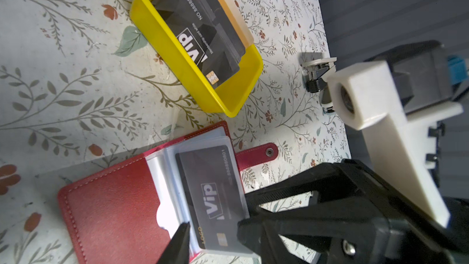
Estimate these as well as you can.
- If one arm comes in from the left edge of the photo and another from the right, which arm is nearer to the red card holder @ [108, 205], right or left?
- Left
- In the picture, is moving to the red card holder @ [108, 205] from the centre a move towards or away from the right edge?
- Away from
